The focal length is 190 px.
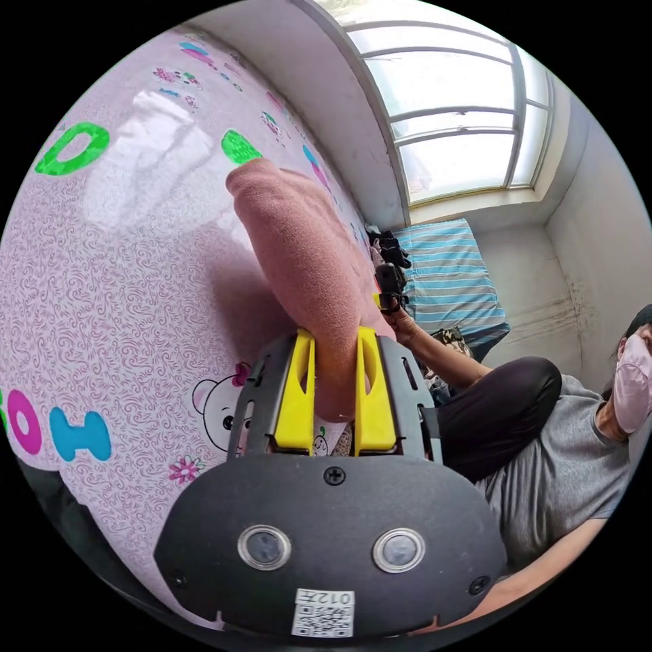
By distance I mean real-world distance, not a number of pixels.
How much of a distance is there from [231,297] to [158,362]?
0.12 metres

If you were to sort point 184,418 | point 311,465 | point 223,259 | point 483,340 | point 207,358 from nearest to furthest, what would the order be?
point 311,465 < point 184,418 < point 207,358 < point 223,259 < point 483,340

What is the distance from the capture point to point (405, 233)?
2112mm

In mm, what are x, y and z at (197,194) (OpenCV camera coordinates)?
(-181, -189, 187)

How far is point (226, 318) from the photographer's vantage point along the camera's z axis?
0.704ft

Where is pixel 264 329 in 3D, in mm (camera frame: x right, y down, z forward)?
(-94, -2, 271)

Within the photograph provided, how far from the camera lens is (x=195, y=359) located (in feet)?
0.55

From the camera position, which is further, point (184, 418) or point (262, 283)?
point (262, 283)

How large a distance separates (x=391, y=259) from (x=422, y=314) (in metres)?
0.66

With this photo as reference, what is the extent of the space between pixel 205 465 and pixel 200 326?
0.15 metres

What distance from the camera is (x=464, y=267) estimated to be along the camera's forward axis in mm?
1728

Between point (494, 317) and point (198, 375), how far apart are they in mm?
2332

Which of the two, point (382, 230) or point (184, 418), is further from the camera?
point (382, 230)

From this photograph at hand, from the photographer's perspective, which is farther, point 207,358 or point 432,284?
point 432,284

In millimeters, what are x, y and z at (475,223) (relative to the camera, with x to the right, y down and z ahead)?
(2124, -1533, 1988)

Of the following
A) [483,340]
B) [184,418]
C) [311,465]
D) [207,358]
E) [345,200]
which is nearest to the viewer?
[311,465]

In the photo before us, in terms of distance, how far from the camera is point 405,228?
2130 mm

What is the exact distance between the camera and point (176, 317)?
156 mm

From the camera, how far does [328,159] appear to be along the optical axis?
3.871ft

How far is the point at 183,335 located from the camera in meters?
0.16

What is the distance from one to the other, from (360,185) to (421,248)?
100.6 cm

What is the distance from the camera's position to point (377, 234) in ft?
5.86

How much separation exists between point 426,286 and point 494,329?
34.36 inches
